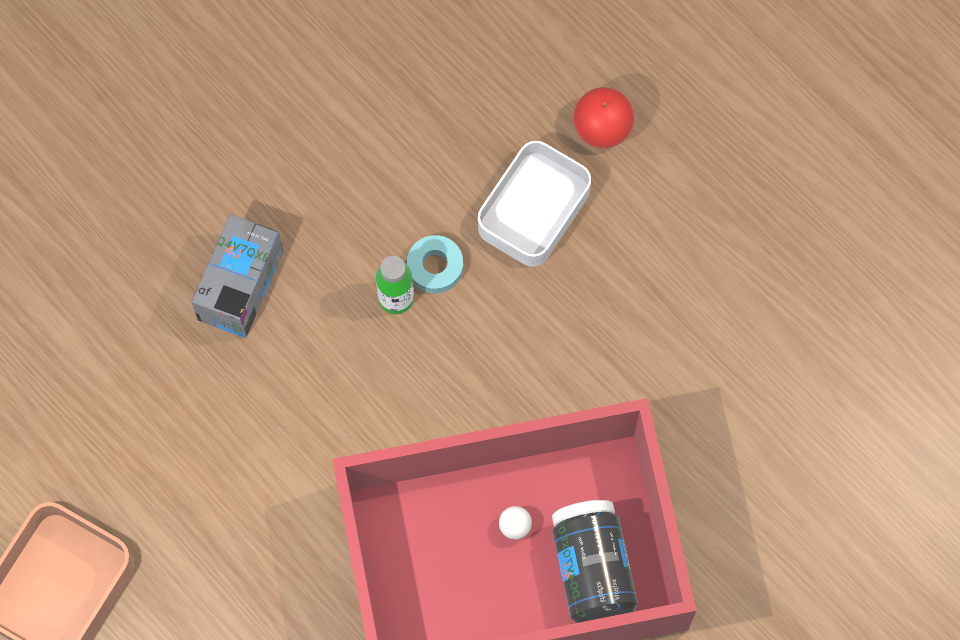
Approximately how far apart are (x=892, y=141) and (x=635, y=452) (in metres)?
0.53

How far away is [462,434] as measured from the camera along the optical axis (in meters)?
2.92

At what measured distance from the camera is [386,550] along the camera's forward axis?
3.00 m

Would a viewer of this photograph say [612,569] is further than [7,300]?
No

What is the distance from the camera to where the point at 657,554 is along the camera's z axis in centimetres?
299.7

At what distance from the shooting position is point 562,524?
2.94 metres

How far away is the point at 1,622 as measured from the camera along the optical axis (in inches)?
117.09

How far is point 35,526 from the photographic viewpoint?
3.00 metres

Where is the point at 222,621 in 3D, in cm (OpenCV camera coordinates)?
(-30.9, 36.2, 297.7)

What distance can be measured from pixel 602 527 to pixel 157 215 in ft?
2.30

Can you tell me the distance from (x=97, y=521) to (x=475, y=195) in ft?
2.05

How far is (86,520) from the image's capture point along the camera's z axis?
296.4 centimetres

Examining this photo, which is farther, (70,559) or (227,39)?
(227,39)

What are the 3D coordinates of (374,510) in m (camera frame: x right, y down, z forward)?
(-0.128, 0.232, 3.014)

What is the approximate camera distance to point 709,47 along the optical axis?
3203mm

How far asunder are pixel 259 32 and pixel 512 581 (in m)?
0.79
